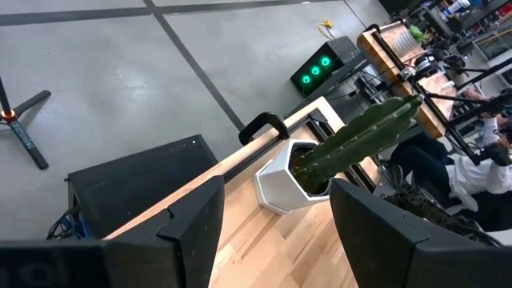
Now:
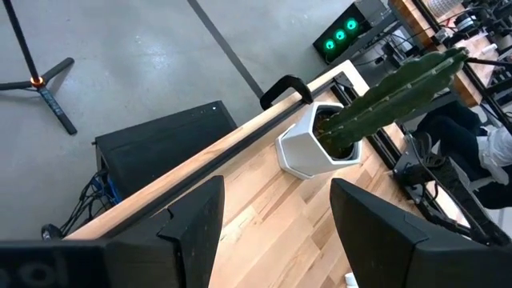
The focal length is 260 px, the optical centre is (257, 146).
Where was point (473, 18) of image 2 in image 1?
[430, 59]
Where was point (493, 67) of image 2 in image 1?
[452, 102]
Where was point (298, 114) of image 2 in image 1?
[275, 150]
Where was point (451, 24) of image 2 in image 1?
[413, 64]
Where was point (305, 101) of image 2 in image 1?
[282, 137]
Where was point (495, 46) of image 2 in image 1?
[452, 82]
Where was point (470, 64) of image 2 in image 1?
[432, 99]
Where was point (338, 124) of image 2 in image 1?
[312, 161]
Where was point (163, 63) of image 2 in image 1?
[143, 96]
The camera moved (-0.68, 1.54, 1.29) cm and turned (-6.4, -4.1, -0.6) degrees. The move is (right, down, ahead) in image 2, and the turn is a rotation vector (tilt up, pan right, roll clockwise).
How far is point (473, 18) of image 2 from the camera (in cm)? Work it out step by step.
Match in image 1: (430, 59)
Lens distortion: small
Corrected for the turn = (430, 59) rotated by (6.4, 4.1, 0.6) degrees = (469, 22)
Parallax in x = 469 − 473 = -4 px, too small to triangulate
Depth ≈ 136.1 cm
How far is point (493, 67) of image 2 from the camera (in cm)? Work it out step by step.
Match in image 1: (452, 102)
Lens distortion: small
Corrected for the turn = (452, 102) rotated by (6.4, 4.1, 0.6) degrees = (489, 70)
Parallax in x = 489 − 493 = -4 px, too small to triangulate
Depth ≈ 157.4 cm
